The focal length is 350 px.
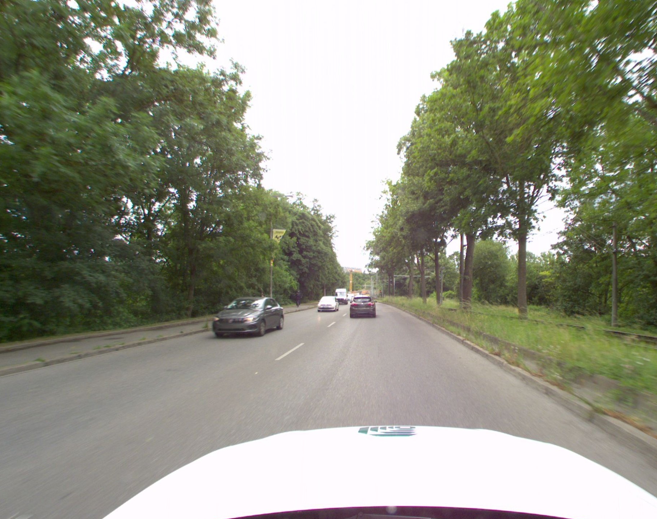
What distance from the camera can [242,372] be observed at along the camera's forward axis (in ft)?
23.9

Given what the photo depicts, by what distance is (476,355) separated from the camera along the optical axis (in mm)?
7937

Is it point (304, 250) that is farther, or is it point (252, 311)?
point (304, 250)

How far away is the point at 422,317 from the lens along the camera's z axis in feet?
65.7

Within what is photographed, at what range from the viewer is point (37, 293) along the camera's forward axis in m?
12.2

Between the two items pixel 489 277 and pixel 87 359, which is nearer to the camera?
pixel 87 359

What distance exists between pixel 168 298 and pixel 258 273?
12.6 metres

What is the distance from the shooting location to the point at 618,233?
2297 cm

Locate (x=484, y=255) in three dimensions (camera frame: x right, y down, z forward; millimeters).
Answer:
(21902, -665, 46629)

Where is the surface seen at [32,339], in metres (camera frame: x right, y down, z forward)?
(-8.71, 2.45, 11.88)

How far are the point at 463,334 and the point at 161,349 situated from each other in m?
9.02

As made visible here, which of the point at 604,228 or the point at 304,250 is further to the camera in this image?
the point at 304,250

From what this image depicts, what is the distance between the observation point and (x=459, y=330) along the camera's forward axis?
1098 centimetres

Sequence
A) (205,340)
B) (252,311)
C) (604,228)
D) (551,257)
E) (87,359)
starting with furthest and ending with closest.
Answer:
(551,257), (604,228), (252,311), (205,340), (87,359)

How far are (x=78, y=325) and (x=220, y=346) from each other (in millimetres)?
7664

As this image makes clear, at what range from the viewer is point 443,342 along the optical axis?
400 inches

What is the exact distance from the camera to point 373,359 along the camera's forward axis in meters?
8.01

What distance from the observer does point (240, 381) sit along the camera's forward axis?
6402mm

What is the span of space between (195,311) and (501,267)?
3888cm

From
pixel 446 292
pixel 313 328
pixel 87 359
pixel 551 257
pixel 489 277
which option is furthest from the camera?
pixel 446 292

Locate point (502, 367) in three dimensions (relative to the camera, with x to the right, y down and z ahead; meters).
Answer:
(3.52, 2.14, 6.47)

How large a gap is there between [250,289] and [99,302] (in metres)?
16.6

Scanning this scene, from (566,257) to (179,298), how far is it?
35223mm
